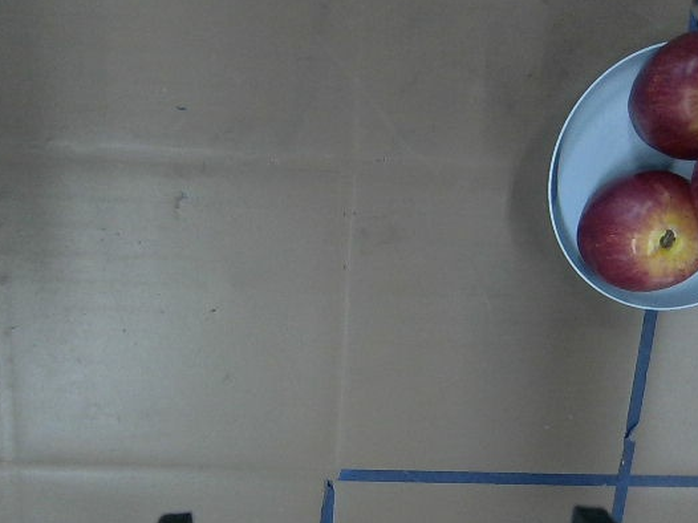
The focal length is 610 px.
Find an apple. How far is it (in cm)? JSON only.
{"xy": [694, 89], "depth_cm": 36.1}
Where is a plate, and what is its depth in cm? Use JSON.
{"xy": [600, 149], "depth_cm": 43.1}
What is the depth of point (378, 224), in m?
0.440
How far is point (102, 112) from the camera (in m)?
0.414
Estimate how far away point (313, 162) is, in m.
0.429
